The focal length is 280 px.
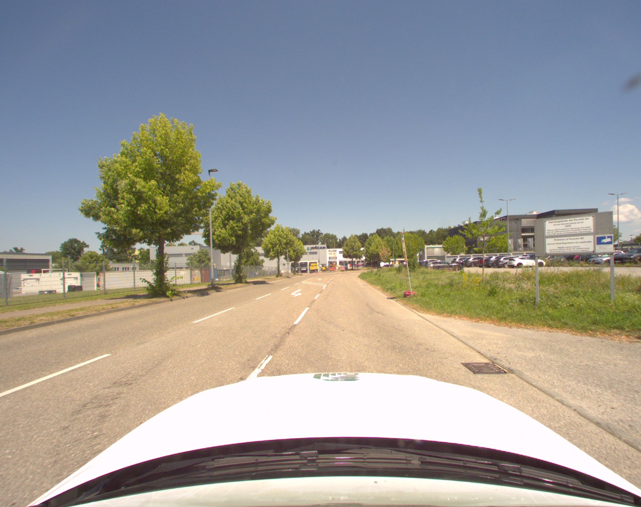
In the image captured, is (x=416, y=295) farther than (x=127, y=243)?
No

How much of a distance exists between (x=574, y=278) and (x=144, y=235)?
1717 centimetres

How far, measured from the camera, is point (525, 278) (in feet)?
41.4

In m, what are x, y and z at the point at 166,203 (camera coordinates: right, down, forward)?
(-6.76, -2.16, 12.84)

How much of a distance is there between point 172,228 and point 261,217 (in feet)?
37.1

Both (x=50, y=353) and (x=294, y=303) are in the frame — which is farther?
(x=294, y=303)

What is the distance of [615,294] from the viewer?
627 cm

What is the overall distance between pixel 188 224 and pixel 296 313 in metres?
9.26

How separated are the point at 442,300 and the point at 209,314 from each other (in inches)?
319

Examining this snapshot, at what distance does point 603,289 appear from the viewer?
6974mm

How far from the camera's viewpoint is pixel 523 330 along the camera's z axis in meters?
5.94

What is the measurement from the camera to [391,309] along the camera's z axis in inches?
389

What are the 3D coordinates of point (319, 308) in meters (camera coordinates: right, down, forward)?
(0.01, 2.04, 10.40)

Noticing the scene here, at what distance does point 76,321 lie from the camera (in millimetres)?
8688

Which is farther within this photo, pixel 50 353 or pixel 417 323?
pixel 417 323

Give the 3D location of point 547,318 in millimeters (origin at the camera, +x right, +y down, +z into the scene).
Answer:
(5310, 1503, 6238)

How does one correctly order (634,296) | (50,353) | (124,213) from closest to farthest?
(50,353) → (634,296) → (124,213)

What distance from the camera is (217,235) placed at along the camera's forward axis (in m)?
22.3

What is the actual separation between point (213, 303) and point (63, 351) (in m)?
7.16

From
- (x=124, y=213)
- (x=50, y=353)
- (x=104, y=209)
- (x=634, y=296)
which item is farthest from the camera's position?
(x=104, y=209)

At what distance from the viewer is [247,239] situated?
24.1 m

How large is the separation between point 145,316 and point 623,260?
37278mm

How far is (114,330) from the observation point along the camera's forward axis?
7.11 meters
